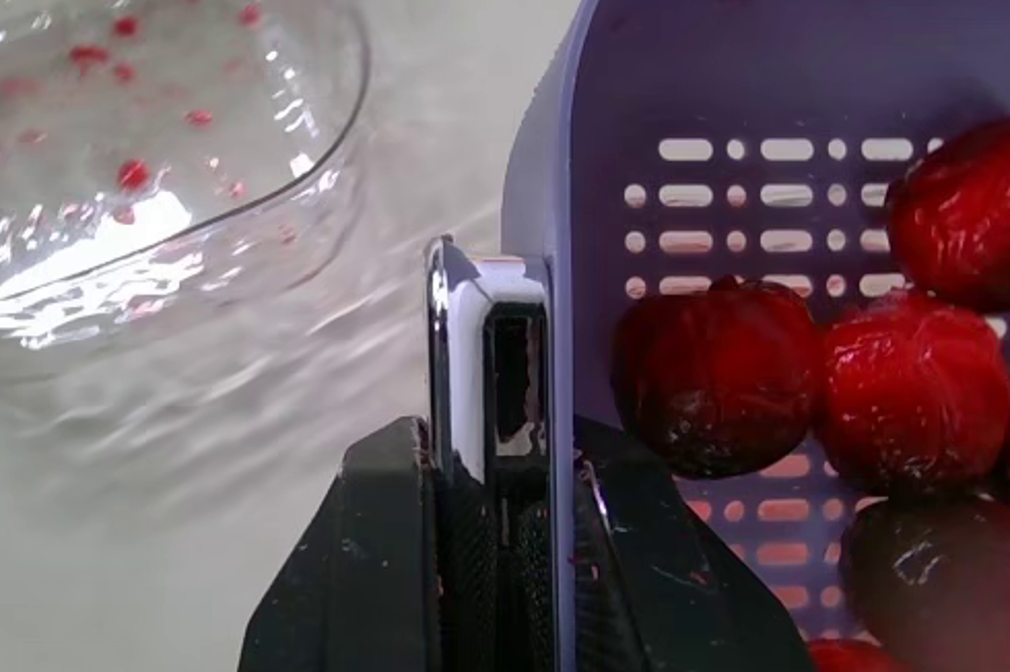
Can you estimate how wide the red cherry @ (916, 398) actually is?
2.4 cm

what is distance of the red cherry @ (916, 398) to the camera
11.1 cm

